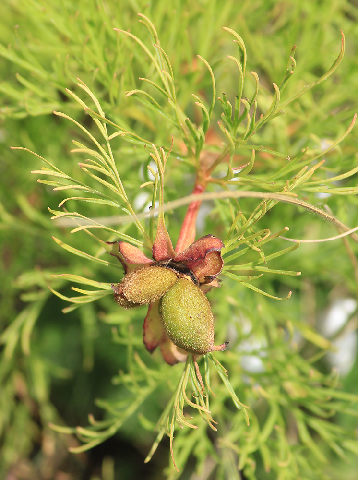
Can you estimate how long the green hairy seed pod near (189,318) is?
2.0 cm.
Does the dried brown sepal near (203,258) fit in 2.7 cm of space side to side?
Yes.
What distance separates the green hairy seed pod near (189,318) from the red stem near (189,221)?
3.8 cm.
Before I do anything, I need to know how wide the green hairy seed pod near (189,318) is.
1.3 cm.
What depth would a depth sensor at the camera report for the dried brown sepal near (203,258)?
16.7 cm.
